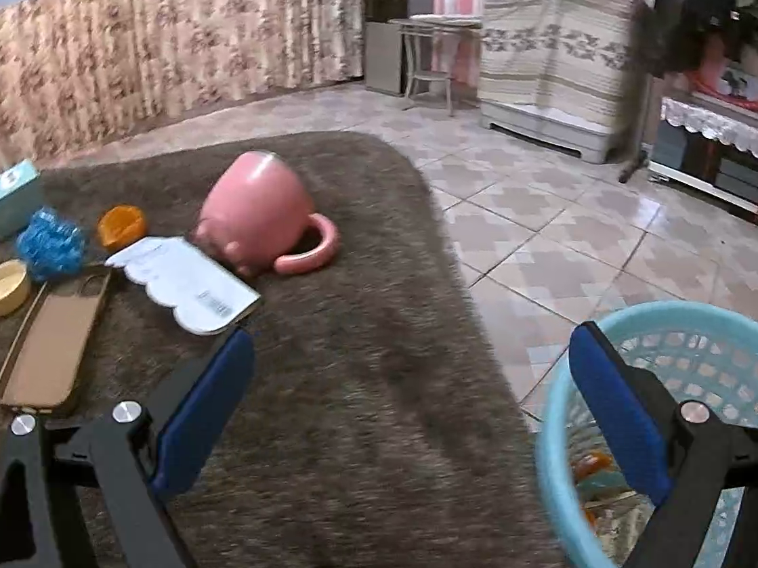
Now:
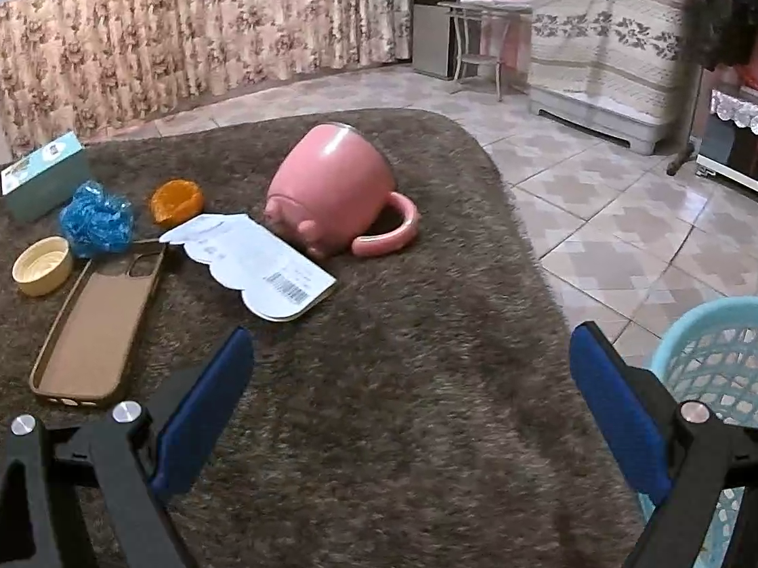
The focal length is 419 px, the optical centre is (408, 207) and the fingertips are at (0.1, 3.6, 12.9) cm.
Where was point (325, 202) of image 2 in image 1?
[250, 224]
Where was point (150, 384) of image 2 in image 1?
[98, 392]
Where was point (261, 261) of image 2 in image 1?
[193, 281]
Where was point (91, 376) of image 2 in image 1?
[48, 387]
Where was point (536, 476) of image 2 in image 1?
[435, 475]
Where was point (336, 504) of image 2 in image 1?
[252, 496]
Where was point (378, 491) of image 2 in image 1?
[288, 484]
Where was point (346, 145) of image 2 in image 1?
[269, 171]
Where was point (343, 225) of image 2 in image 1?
[267, 246]
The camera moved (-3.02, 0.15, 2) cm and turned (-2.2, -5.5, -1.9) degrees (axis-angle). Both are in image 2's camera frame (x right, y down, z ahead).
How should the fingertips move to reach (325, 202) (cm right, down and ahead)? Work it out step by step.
Same point in image 1: (250, 224)
Lens distortion: too large to triangulate
Estimated depth ≈ 25.8 cm
Right of the camera = (x - centre x) * depth / focal length = (325 - 408) * 25.8 / 419 = -5.1 cm
Down from the camera = (y - centre y) * depth / focal length = (202 - 207) * 25.8 / 419 = -0.3 cm
Offset = (right, down, depth) - fingertips = (-5.1, -0.3, 25.8) - (0.1, 3.6, 12.9) = (-5.2, -3.9, 12.9) cm
Between the fingers? no
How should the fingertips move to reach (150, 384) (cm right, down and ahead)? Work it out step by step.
Same point in image 1: (98, 392)
Lens distortion: too large to triangulate
Estimated depth ≈ 18.0 cm
Right of the camera ≈ -14.0 cm
Down from the camera ≈ 9.6 cm
Offset = (right, down, depth) - fingertips = (-14.0, 9.6, 18.0) - (0.1, 3.6, 12.9) = (-14.1, 6.0, 5.1) cm
Between the fingers? no
